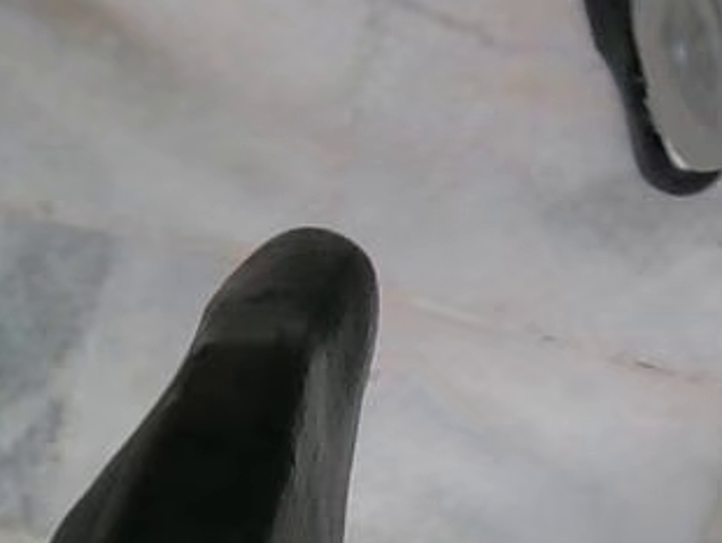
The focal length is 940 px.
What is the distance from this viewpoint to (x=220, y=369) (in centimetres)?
7.5

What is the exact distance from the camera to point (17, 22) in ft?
2.004

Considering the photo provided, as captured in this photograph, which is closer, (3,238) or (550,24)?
(550,24)

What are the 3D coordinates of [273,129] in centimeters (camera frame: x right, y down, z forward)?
(-5.3, -8.9, 60.2)

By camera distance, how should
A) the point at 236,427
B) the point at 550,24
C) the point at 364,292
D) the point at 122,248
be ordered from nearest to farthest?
the point at 236,427
the point at 364,292
the point at 550,24
the point at 122,248

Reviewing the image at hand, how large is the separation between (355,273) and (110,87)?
549mm

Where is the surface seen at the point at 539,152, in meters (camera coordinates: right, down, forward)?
(0.112, -0.075, 0.585)

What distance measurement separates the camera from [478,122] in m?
0.583

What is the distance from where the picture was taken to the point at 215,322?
84mm

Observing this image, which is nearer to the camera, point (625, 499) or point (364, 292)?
point (364, 292)

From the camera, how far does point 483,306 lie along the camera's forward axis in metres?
0.626

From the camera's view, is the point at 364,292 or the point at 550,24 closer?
the point at 364,292

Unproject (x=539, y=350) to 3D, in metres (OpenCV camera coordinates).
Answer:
(0.120, 0.053, 0.628)

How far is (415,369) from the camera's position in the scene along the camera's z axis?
0.648 meters

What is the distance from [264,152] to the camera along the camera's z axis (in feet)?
1.993

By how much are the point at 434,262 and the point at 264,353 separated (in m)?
0.548

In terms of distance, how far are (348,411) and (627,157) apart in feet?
1.703

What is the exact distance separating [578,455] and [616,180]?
196 millimetres

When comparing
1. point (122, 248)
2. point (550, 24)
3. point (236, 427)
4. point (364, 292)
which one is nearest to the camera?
point (236, 427)

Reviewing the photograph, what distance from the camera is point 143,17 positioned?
0.596 metres

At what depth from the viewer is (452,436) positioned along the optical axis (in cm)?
65.7

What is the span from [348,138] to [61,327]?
23.5 centimetres

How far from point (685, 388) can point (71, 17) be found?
1.508 ft
